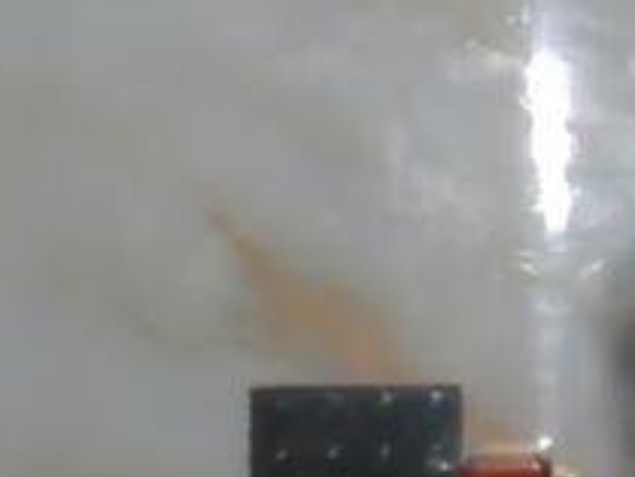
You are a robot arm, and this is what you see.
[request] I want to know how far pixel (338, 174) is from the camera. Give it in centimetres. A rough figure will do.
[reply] 22
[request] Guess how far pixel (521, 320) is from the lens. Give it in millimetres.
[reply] 211
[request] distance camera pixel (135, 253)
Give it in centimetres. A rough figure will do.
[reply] 22
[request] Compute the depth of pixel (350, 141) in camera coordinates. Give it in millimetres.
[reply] 216
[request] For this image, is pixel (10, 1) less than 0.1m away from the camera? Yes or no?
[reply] No.
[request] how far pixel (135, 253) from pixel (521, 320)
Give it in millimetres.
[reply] 60
